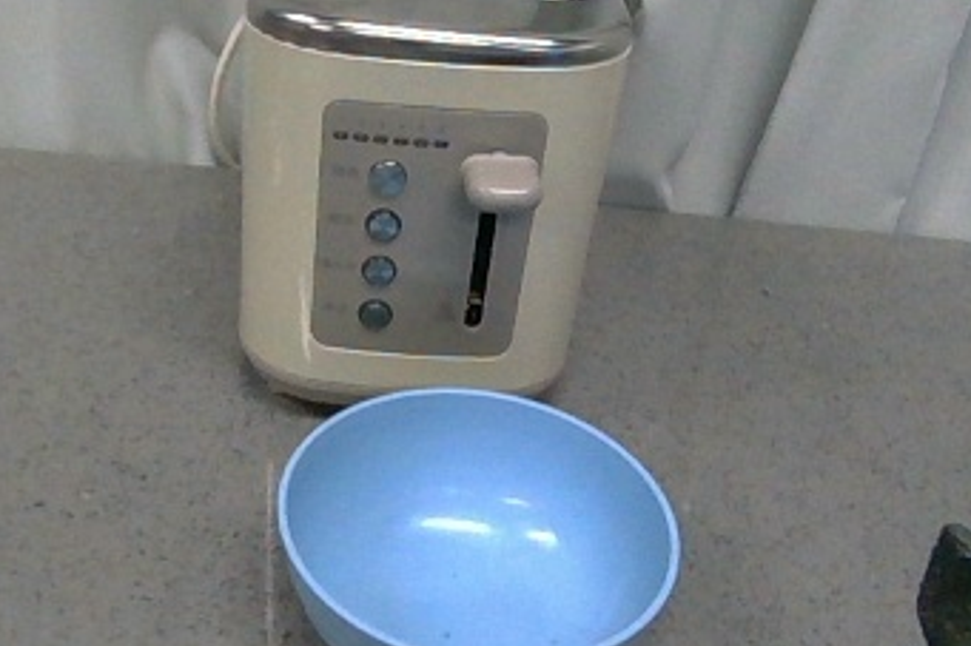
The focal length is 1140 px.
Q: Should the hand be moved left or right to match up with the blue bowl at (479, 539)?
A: right
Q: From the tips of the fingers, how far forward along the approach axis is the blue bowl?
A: 10.4 inches
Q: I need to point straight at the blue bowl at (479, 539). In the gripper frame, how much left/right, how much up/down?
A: 1.8 inches right, 8.5 inches down
